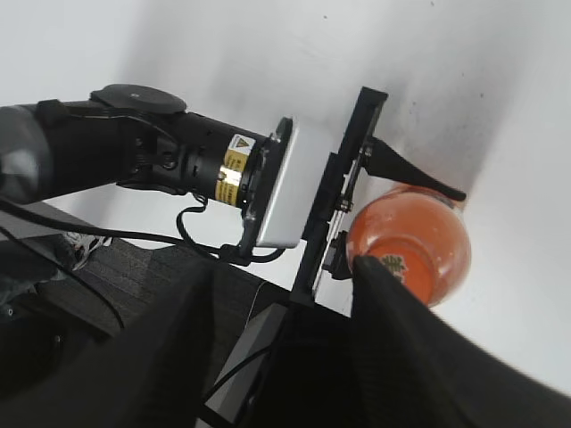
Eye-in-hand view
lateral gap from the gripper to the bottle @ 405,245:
5 centimetres right
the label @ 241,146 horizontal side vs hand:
left
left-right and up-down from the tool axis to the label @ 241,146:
3 centimetres left, 2 centimetres down
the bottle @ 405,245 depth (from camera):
18 centimetres
